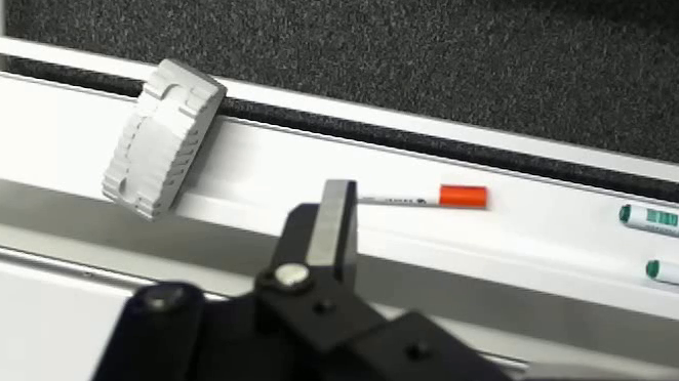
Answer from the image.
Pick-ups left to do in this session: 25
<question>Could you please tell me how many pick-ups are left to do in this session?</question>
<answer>25 pick-ups</answer>
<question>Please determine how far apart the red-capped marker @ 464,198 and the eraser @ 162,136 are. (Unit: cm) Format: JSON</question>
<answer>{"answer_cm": 25}</answer>
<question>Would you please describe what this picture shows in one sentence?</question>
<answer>A dark gripper reaches over a white ledge holding a pale grey block-like object with ridged edges and a few markers, with dark speckled flooring beyond.</answer>
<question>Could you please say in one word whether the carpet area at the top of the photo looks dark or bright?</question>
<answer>Dark</answer>
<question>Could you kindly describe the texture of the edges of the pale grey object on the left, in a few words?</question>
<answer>Ridged, with small notches</answer>
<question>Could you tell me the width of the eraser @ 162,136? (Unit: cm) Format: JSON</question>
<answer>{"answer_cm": 6}</answer>
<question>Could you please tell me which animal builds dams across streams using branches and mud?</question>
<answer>The beaver</answer>
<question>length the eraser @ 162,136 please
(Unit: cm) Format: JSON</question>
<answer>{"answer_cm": 13}</answer>
